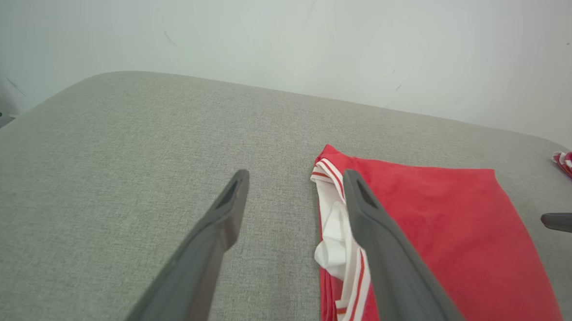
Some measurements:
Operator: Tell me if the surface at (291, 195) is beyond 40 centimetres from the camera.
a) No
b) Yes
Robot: a) No
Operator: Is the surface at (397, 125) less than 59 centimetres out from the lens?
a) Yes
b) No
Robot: a) Yes
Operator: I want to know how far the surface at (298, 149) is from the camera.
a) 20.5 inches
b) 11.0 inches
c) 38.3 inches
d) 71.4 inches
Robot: b) 11.0 inches
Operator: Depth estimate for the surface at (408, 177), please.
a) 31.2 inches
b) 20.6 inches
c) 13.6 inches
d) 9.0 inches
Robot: d) 9.0 inches
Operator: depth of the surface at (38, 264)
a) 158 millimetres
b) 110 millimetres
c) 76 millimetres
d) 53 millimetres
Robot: a) 158 millimetres
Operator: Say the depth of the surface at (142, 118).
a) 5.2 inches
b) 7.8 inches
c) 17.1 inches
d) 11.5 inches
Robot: d) 11.5 inches
